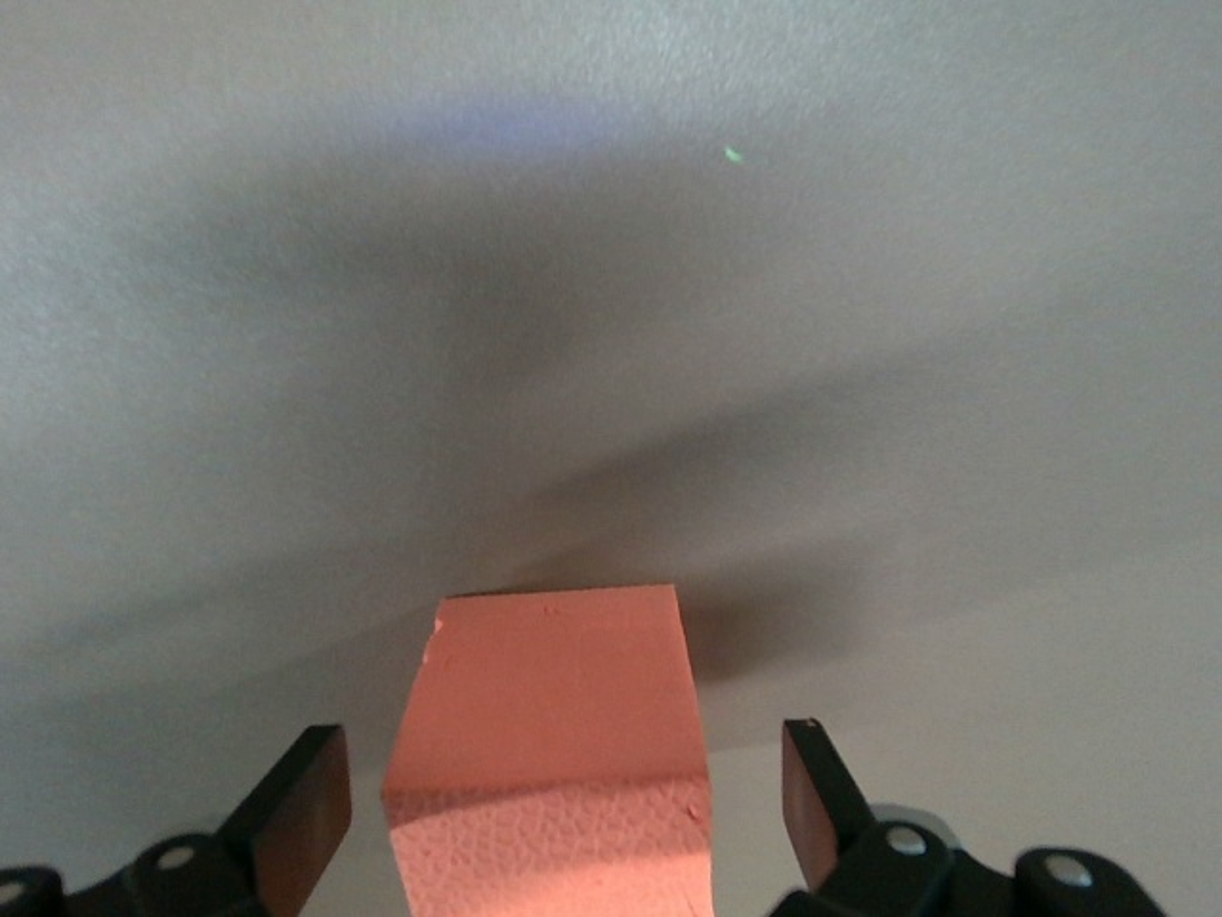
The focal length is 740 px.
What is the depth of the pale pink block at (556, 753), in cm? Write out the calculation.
True size: about 5.7 cm
Endpoints: (393, 756), (702, 751)
Size in the image = sqrt((702 - 393)^2 + (756 - 751)^2) = 309 px
Depth = focal length * true size / size in the image = 740 * 5.7 / 309 = 13.7 cm
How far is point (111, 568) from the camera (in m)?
0.180
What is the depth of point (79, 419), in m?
0.164
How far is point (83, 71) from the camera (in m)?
0.137
